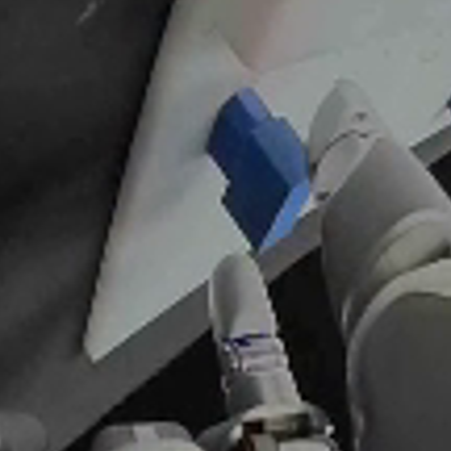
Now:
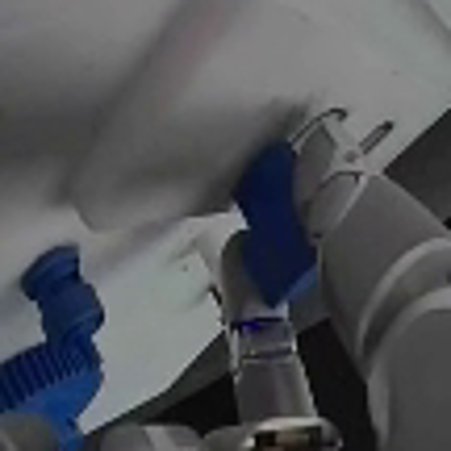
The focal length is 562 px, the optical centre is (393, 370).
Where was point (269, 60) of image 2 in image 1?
out of view
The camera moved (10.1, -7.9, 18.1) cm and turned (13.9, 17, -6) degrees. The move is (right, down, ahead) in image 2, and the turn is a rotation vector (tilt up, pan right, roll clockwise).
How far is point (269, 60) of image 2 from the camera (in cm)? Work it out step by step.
Same point in image 1: out of view, so can't triangulate
Depth by eye ~ 9.9 cm
